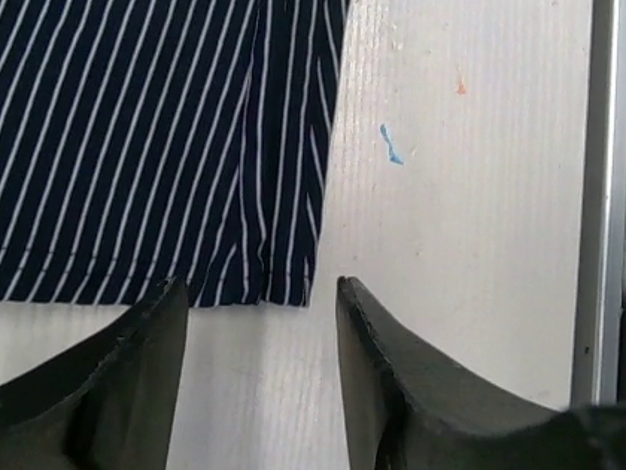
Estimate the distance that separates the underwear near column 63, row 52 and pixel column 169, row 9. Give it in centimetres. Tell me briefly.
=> Best guess: 3.8 cm.
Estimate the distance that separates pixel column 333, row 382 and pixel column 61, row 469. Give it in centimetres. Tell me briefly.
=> Best guess: 15.7 cm.
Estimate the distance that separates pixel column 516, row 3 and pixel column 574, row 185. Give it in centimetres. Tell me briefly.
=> Best guess: 7.5 cm.
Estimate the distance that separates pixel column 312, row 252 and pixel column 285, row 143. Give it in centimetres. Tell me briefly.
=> Best guess: 4.0 cm.
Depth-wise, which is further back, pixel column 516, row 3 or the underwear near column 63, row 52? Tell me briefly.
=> Farther: pixel column 516, row 3
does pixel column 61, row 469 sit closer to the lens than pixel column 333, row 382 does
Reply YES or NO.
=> YES
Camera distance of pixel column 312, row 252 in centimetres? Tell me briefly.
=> Pixel column 312, row 252 sits about 20.8 cm away.
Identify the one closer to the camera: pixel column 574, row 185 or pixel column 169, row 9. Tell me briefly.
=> Going with pixel column 169, row 9.
